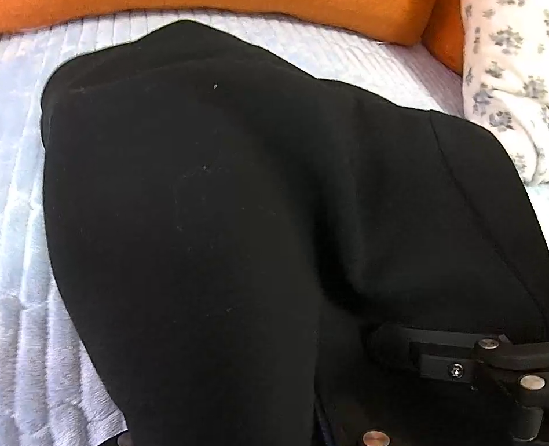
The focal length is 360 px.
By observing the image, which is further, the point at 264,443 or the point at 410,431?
the point at 410,431

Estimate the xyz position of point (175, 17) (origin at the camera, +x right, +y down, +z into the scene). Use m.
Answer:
(-0.101, -0.232, 0.337)

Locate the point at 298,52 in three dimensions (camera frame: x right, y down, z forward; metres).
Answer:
(0.028, -0.183, 0.350)

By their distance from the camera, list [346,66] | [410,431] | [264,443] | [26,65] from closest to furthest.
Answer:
[264,443]
[410,431]
[26,65]
[346,66]

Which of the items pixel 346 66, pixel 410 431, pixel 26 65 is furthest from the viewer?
pixel 346 66

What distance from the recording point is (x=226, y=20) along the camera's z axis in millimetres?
355

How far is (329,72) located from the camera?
13.50 inches

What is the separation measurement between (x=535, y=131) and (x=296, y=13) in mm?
306

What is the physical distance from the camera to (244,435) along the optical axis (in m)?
0.07

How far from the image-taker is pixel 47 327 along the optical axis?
141mm

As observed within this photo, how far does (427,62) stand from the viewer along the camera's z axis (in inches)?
18.15

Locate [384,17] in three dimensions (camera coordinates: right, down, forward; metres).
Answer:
(0.145, -0.272, 0.394)

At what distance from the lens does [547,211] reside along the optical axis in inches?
12.91

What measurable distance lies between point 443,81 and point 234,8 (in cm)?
29.4

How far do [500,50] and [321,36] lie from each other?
8.30 inches

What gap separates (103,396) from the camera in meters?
0.13

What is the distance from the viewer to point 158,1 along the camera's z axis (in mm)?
319

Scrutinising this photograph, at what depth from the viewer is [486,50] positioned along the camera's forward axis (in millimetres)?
322

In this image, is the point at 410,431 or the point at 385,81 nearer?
the point at 410,431

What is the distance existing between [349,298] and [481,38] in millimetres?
371

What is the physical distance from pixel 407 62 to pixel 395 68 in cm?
4.6

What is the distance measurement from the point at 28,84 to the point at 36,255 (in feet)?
0.57

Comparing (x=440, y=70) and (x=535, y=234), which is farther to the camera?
(x=440, y=70)
